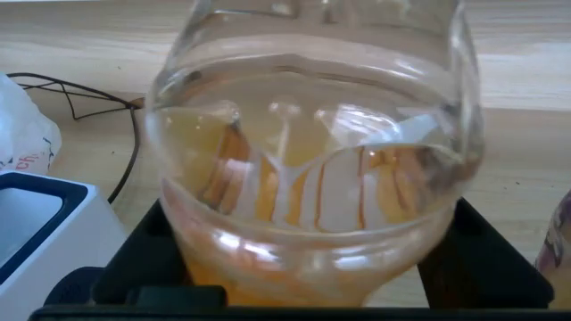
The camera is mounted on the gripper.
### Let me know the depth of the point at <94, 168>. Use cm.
34.8

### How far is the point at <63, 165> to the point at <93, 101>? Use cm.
18.7

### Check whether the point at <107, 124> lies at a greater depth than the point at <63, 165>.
yes

